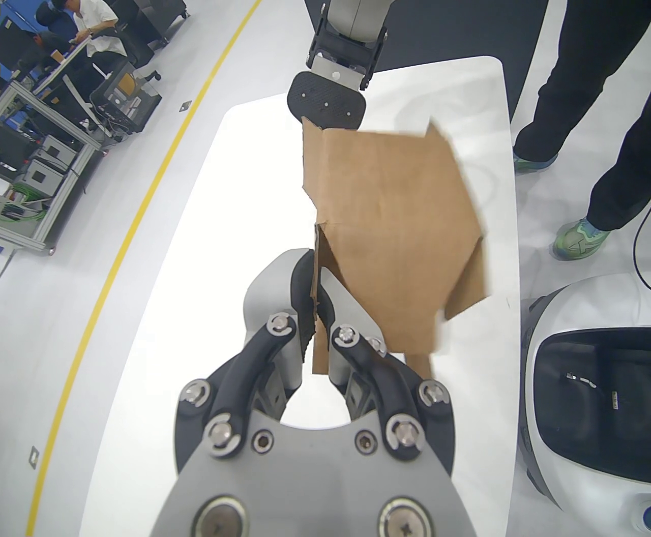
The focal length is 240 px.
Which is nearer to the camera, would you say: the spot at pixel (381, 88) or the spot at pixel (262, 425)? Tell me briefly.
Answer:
Closer: the spot at pixel (262, 425)
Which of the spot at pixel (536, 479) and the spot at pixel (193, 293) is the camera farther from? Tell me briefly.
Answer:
The spot at pixel (536, 479).
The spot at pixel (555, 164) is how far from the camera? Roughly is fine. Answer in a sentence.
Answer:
I'd say 92 centimetres.
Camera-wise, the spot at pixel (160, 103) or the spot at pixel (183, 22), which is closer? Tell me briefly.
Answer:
Should be the spot at pixel (160, 103).
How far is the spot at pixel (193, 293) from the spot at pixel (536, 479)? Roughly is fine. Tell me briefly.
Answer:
Approximately 90 centimetres.
